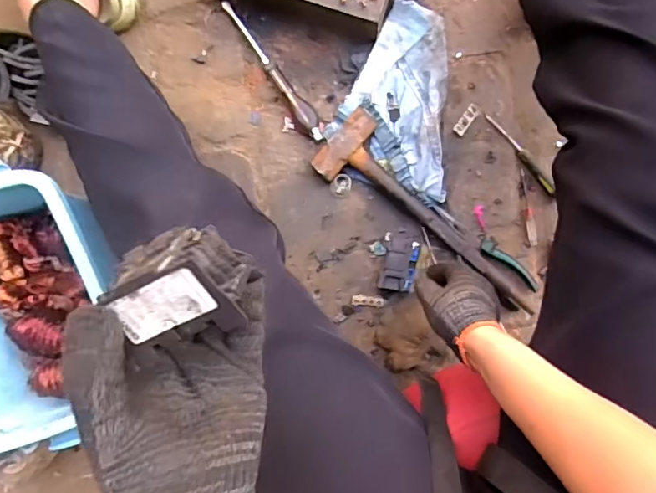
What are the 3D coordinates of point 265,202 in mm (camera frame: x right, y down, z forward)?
(-81, -60, 701)

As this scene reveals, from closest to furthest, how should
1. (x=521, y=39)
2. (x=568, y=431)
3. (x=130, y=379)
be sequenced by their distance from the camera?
(x=130, y=379) < (x=568, y=431) < (x=521, y=39)

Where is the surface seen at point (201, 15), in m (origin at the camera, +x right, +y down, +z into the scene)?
(-0.156, -0.293, 0.678)

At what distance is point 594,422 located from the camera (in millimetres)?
334

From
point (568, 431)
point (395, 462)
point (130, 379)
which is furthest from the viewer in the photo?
point (395, 462)

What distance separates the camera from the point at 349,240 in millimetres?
696

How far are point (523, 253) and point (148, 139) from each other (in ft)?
1.615

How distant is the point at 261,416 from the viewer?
0.300m

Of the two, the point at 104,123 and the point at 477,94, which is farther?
the point at 477,94

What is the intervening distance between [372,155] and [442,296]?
27.0 cm

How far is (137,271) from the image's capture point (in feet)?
0.836

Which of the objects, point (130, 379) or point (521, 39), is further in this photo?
point (521, 39)

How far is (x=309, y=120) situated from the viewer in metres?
0.667

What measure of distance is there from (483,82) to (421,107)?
9.2 cm

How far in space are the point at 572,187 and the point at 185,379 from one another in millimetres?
350

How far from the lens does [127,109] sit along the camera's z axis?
53.1 centimetres

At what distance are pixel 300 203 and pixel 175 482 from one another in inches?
18.45

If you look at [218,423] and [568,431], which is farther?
[568,431]

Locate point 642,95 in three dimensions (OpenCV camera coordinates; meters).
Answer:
(0.253, -0.122, 0.376)

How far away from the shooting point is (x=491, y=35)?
657mm

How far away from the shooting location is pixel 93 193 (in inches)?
19.94

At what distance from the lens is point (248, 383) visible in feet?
0.993

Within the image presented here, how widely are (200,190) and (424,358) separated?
396 millimetres
